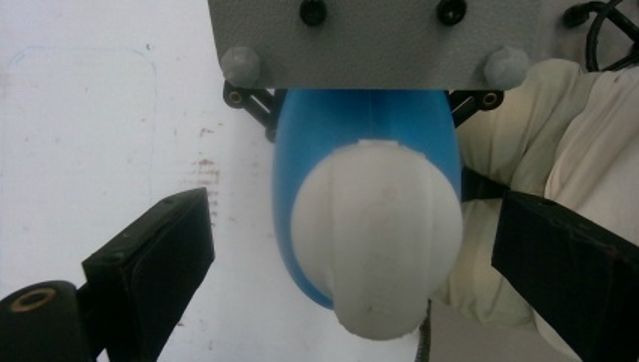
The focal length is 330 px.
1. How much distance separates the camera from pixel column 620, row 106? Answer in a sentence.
The depth of pixel column 620, row 106 is 361 millimetres.
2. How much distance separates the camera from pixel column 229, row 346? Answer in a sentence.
The depth of pixel column 229, row 346 is 353 millimetres.
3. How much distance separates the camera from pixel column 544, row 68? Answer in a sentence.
The depth of pixel column 544, row 68 is 425 millimetres.
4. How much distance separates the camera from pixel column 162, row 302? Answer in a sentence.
The depth of pixel column 162, row 302 is 73 millimetres.
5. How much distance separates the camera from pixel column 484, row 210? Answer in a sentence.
The depth of pixel column 484, row 210 is 475 millimetres.
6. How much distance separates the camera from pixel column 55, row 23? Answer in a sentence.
The depth of pixel column 55, row 23 is 365 millimetres.
